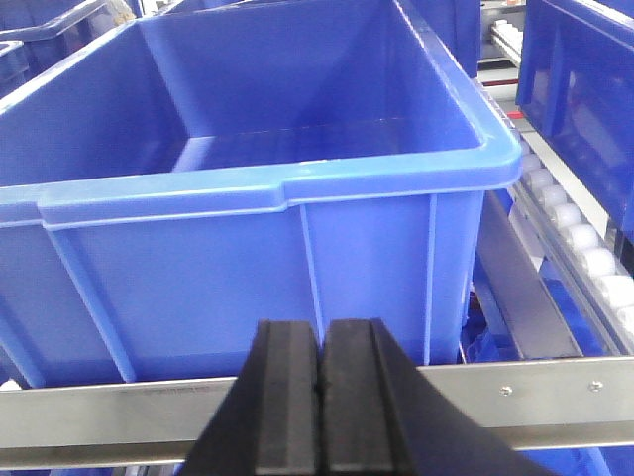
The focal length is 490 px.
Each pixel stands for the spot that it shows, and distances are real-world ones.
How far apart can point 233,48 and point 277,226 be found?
1.512 ft

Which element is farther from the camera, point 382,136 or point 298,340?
point 382,136

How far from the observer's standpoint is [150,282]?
0.28m

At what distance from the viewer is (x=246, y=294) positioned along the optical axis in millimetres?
291

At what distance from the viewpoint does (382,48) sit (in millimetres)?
642

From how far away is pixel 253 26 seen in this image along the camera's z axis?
2.079 feet

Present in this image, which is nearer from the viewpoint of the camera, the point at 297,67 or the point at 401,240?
the point at 401,240

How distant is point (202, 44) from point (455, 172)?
511 millimetres

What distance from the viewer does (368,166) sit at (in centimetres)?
24.1

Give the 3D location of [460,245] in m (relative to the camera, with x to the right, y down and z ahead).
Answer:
(0.080, 0.013, 0.273)

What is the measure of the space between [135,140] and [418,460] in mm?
582

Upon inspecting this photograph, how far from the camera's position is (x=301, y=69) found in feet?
2.17

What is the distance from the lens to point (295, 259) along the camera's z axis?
0.27 m

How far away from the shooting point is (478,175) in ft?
0.77

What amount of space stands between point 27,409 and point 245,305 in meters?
0.18

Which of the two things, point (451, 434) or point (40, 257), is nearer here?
point (451, 434)

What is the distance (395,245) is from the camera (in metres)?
0.27

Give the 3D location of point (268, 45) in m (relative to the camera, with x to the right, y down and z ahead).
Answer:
(-0.062, -0.232, 0.644)

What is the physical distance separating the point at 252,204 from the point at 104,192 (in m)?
0.07

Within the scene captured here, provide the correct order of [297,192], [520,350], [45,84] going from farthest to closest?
[45,84]
[520,350]
[297,192]

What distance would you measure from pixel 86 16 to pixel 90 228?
61.1 cm

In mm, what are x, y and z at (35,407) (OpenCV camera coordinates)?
(-192, 127, 337)

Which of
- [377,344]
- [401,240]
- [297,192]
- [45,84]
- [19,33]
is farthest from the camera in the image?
[19,33]
